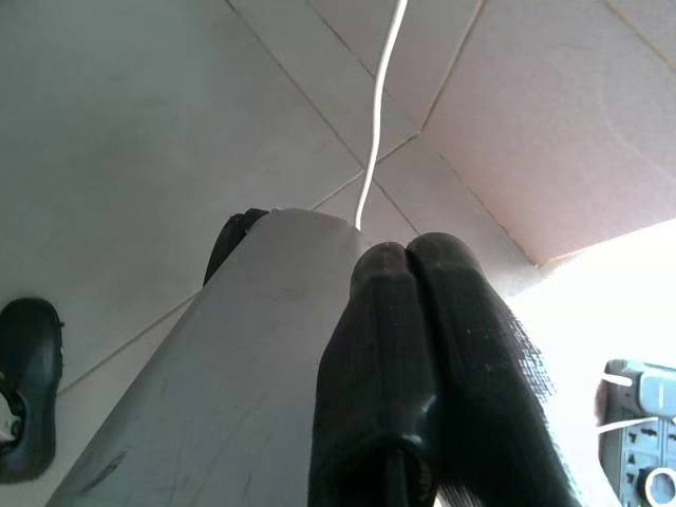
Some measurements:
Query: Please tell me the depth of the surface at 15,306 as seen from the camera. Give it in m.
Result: 0.472 m
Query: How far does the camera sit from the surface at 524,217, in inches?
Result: 19.3 in
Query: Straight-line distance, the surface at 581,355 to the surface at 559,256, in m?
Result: 0.124 m
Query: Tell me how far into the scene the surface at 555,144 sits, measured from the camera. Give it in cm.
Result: 37.3 cm
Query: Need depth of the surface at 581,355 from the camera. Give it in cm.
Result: 49.9 cm
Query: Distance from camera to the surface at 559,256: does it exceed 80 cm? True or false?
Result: false
